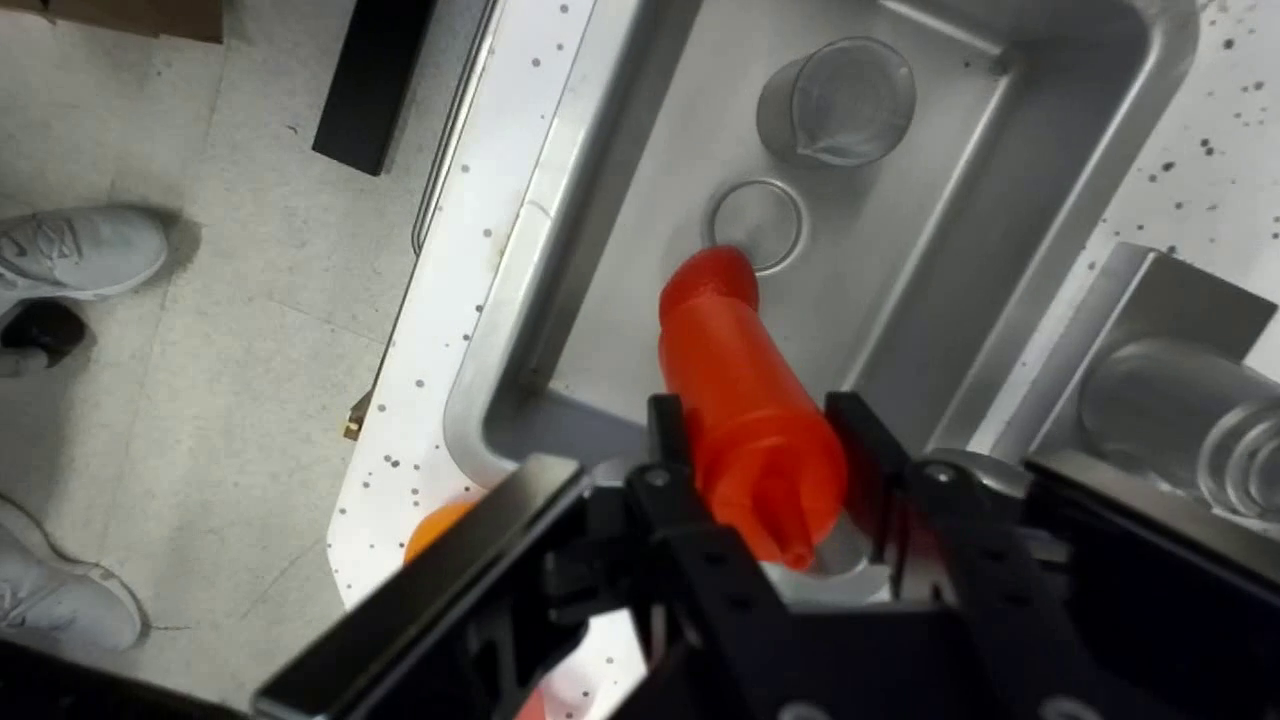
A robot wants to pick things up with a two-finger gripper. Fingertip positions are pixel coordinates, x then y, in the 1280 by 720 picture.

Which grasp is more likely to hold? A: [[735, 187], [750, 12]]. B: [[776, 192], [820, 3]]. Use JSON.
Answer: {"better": "B", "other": "slips"}

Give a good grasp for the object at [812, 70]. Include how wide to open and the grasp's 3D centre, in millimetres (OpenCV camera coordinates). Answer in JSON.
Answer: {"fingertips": [[824, 16], [842, 192]], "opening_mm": 62, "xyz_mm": [72, -93, 271]}

